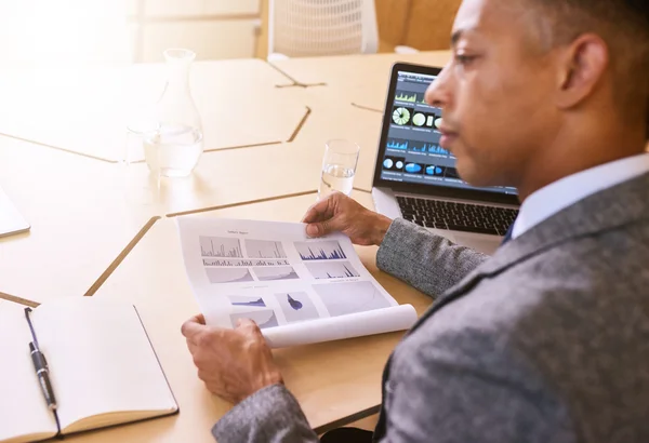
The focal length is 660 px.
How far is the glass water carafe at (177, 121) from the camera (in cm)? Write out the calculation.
Edge pixels: (173, 48), (173, 177)
Physical size parallel to the image plane ≈ 27.7 cm
Apparent size = 177 - 48 = 129 px
Distance from the camera = focal length * physical size / apparent size = 660 * 27.7 / 129 = 141.7 cm
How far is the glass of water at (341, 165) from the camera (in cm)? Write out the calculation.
Edge pixels: (337, 138), (325, 196)
Physical size parallel to the image plane ≈ 13.2 cm
Apparent size = sqrt((337 - 325)^2 + (196 - 138)^2) = 59 px
Distance from the camera = focal length * physical size / apparent size = 660 * 13.2 / 59 = 147.7 cm
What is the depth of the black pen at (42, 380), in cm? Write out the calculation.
Edge pixels: (33, 342), (53, 410)
Physical size parallel to the image plane ≈ 9.1 cm
Apparent size = sqrt((53 - 33)^2 + (410 - 342)^2) = 71 px
Distance from the camera = focal length * physical size / apparent size = 660 * 9.1 / 71 = 84.6 cm
